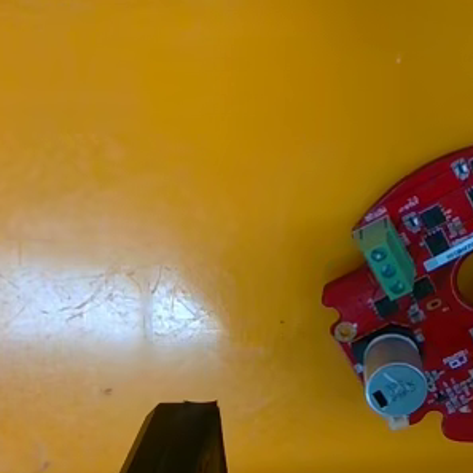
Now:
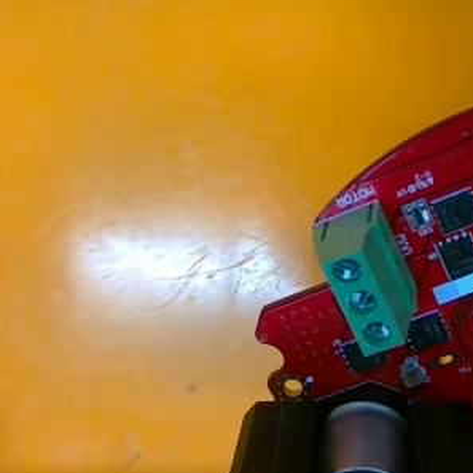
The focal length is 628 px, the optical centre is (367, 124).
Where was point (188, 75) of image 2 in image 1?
[118, 78]
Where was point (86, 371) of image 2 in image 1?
out of view
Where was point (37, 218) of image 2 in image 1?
out of view
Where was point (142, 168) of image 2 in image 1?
[67, 166]
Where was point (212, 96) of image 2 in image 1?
[140, 99]
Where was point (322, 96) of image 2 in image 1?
[243, 102]
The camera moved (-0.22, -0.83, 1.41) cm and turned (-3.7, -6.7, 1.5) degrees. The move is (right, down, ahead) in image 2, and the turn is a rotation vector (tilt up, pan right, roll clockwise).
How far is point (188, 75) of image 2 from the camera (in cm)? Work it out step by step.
Match in image 1: (118, 78)
Lens distortion: small
With the camera's turn undone = (118, 78) rotated by (3.7, 6.7, -1.5) degrees = (197, 45)
Shift in y = 45 − 75 = -30 px
Pixels from centre = 45 − 124 = -79 px
Depth = (focal length × move down − pixels from centre × move ahead) / shift = (628 × (-0.83) − (-79) × 1.41) / (-30) = (-521.24 − (-111.39)) / (-30) = -409.85 / (-30) = 13.7 cm
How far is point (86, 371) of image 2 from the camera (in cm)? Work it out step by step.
Match in image 1: out of view, so can't triangulate
Depth by eye ≈ 17.2 cm
